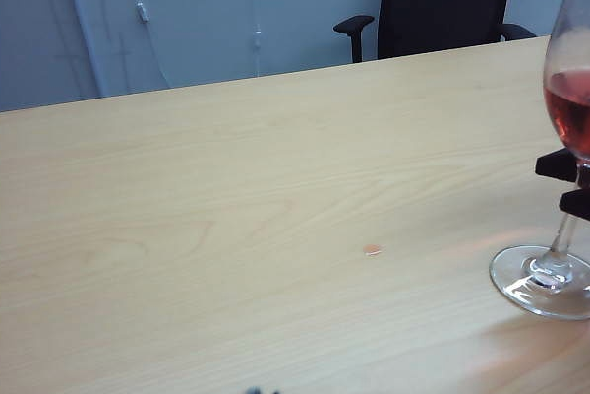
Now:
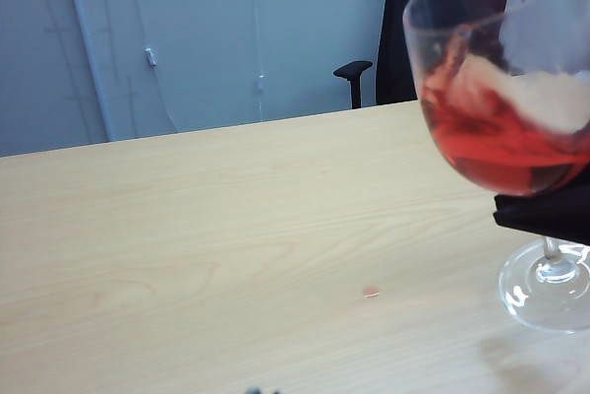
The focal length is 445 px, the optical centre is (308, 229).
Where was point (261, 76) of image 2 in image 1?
[257, 32]
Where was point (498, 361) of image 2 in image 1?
[501, 319]
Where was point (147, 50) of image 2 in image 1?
[139, 5]
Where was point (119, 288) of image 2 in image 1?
[111, 247]
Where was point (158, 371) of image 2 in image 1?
[152, 331]
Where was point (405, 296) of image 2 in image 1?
[407, 255]
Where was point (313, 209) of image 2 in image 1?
[311, 166]
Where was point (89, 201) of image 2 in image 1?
[79, 158]
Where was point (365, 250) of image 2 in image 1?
[365, 208]
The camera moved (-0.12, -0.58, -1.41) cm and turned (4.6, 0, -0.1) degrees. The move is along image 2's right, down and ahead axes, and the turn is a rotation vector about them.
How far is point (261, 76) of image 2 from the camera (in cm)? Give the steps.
Match in image 1: (257, 32)
Lens distortion: small
With the camera's turn undone = (257, 32) rotated by (-4.6, 0, 0.1) degrees = (259, 73)
Disparity in y = 73 - 76 = -3 px, too small to triangulate
Depth ≈ 195.1 cm
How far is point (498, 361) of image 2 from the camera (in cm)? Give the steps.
Match in image 1: (501, 319)
Lens distortion: small
With the camera's turn undone = (501, 319) rotated by (-4.6, 0, 0.1) degrees = (505, 357)
Disparity in x = 505 - 498 = 7 px, too small to triangulate
Depth ≈ 29.4 cm
